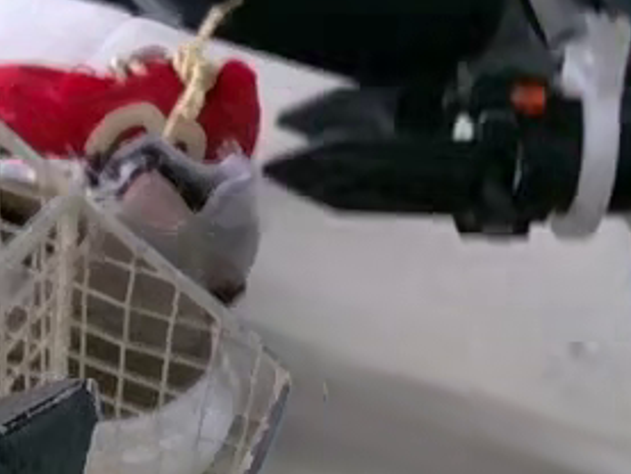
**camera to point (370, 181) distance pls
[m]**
0.337 m

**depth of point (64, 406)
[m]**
0.090 m

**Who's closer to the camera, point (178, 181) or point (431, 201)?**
Point (431, 201)

